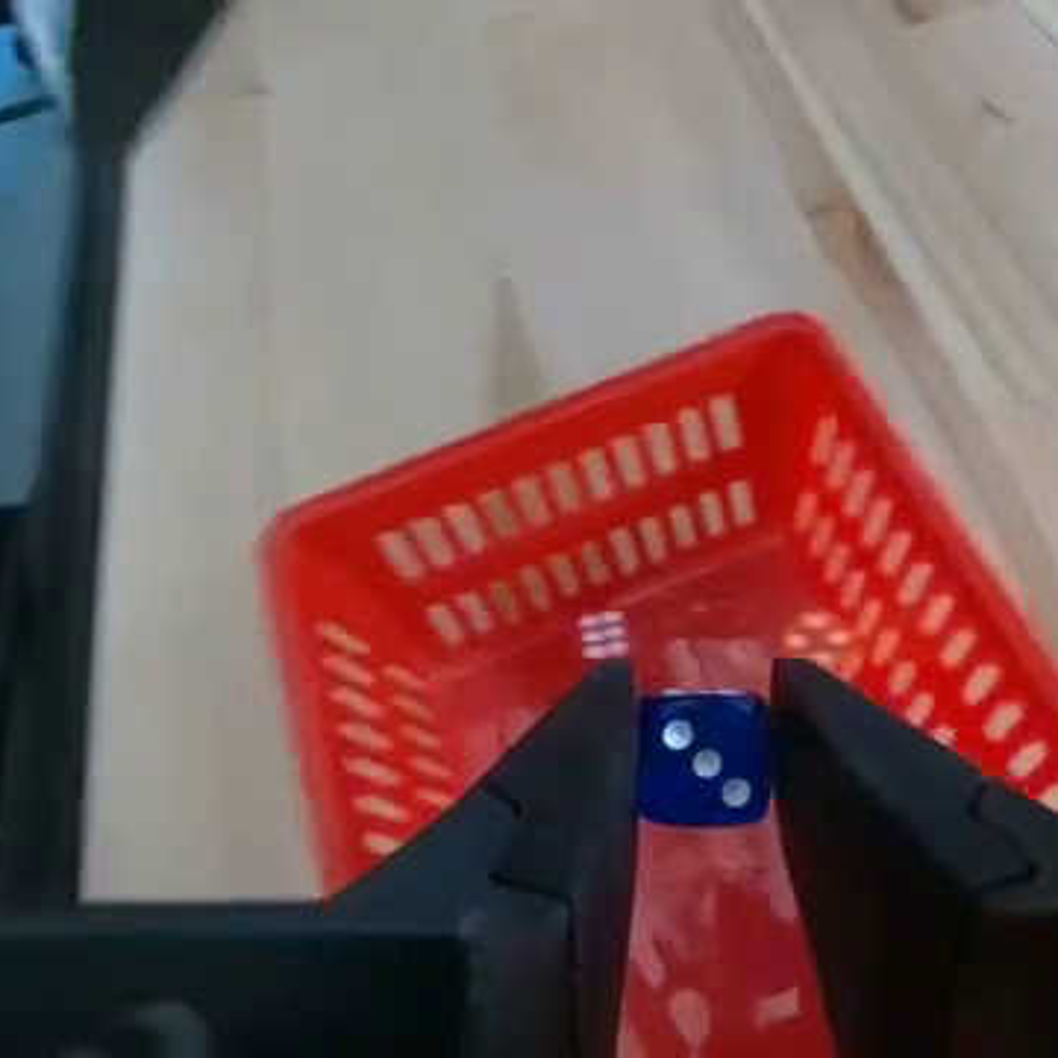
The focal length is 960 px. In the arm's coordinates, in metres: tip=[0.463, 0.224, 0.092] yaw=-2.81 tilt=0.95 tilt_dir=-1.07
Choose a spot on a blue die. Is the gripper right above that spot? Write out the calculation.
Blue die: pixel (700, 756)
Going straight down, the gripper lands at: (718, 689)
Gap right in the image ≈ -0.002 m
Gap up in the image ≈ -0.010 m
Image right, in the arm's axes = (cos(yaw), sin(yaw)) = (cos(-2.81), sin(-2.81)) = (-0.946, -0.326)
Image up, in the arm's axes = (-sin(yaw), cos(yaw)) = (0.326, -0.946)
Move = gap right · image right + gap up · image up = -0.002 · (-0.946, -0.326) + (-0.010) · (0.326, -0.946) = (-0.001, 0.010) m
Target = tip + move = (0.463, 0.224) + (-0.001, 0.010) = (0.462, 0.234) m
Distance to move = √((-0.001)² + 0.010²) = 0.010 m
Lined up (within 0.02 m)? 0.010 < 0.02, so yes
